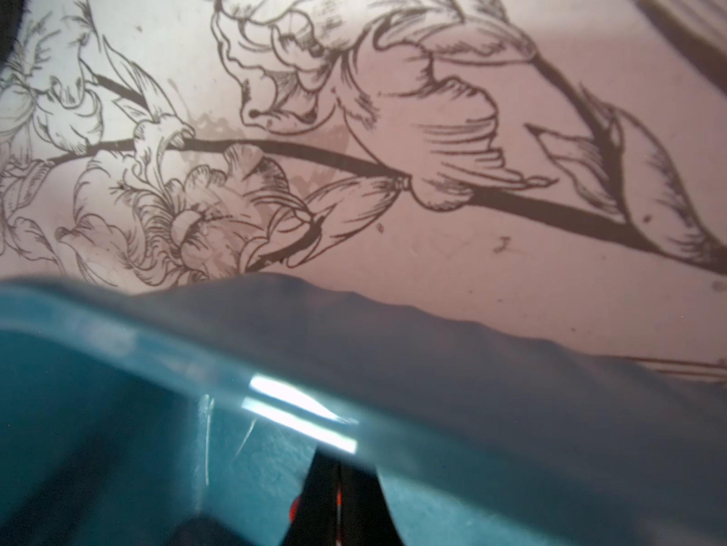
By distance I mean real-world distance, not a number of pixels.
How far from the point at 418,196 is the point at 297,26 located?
0.056m

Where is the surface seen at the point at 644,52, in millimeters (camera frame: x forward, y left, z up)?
(69, -59, 44)

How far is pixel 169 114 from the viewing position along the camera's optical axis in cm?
9.8

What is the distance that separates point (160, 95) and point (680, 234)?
0.488ft

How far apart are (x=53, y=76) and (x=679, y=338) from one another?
21.1 centimetres

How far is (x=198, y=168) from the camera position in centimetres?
9.8

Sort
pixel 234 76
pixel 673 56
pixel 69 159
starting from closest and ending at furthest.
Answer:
pixel 673 56 → pixel 234 76 → pixel 69 159

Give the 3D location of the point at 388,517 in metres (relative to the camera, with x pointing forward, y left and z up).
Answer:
(0.063, -0.005, -0.046)

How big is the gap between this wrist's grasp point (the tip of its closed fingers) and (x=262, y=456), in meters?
0.035

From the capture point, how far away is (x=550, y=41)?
0.236ft

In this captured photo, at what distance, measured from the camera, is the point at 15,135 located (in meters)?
0.117

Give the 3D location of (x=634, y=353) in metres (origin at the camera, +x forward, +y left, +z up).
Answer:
(0.080, -0.065, -0.018)

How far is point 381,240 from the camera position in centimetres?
8.9

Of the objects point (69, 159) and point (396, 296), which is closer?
point (396, 296)

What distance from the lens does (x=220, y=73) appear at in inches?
3.58

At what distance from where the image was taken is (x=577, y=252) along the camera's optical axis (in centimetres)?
7.8

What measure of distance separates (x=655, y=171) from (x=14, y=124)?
0.218 metres

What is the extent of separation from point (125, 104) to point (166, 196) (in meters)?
0.033

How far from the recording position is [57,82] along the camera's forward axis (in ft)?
0.350

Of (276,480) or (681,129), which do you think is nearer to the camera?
(681,129)

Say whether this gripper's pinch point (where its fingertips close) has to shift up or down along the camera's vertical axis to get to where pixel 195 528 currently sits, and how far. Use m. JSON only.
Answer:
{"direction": "down", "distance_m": 0.047}

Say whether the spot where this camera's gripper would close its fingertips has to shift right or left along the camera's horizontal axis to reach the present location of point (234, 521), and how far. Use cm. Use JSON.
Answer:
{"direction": "left", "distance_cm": 4.4}

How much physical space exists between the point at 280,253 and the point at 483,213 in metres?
0.060

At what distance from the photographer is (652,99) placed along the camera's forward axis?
7.0 centimetres

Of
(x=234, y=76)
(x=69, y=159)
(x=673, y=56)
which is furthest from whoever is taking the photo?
(x=69, y=159)

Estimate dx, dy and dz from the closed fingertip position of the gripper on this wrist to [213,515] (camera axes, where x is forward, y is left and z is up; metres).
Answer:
(0.024, 0.054, -0.042)
